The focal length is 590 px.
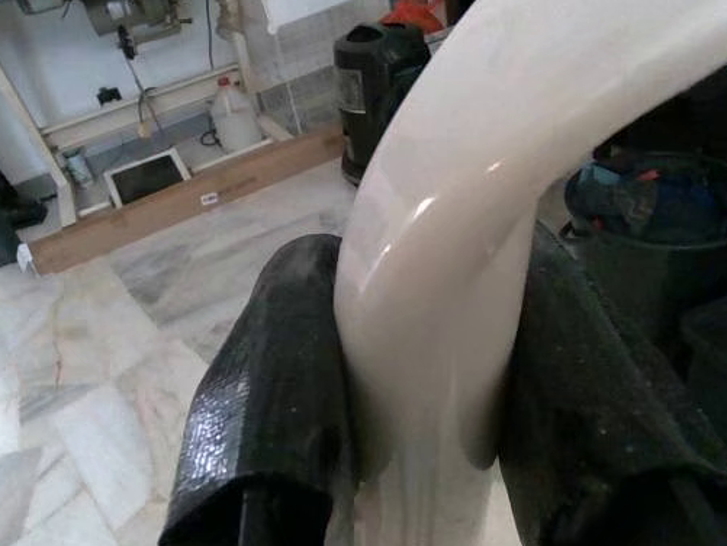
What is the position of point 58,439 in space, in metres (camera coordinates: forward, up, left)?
(1.105, -0.317, 0.582)

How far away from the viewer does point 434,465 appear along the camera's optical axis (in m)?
0.075

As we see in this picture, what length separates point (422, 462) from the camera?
0.245 feet

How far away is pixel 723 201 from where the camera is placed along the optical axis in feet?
3.002

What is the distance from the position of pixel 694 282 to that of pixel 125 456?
980 millimetres

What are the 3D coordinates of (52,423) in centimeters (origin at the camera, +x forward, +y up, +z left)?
(114.2, -29.6, 61.3)

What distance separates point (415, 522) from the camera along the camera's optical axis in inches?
3.33

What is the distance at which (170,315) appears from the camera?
4.400 feet

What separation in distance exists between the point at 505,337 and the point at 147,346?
1.314 m

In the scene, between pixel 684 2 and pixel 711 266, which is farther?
pixel 711 266

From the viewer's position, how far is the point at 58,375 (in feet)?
4.104

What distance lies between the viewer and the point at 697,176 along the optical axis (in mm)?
940

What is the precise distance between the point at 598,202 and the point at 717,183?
177 millimetres

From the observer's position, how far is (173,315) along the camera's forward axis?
133.9 centimetres

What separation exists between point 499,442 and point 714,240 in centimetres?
94.9

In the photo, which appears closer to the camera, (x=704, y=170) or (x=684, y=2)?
(x=684, y=2)

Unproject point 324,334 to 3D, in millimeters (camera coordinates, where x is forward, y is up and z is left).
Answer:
(68, -7, 5)

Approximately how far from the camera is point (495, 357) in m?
0.065

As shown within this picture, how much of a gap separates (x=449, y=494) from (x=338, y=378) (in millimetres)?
29

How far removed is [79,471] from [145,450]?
4.82 inches
